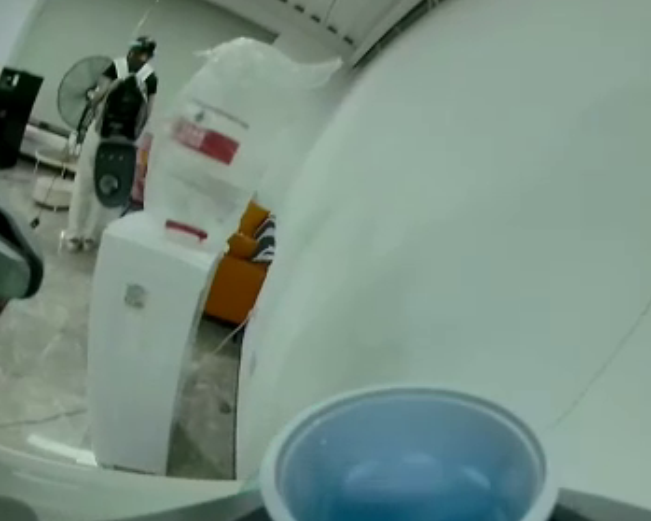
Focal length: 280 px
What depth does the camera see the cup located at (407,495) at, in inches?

Roughly 2.8 inches

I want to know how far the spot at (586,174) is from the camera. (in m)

Roughly 0.194 metres

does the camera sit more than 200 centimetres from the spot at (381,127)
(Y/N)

N

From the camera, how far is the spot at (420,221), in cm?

Roughly 42.6 centimetres

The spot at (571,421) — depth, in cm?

Roughly 11.6 centimetres

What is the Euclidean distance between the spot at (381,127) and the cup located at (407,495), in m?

Roughly 1.036 metres

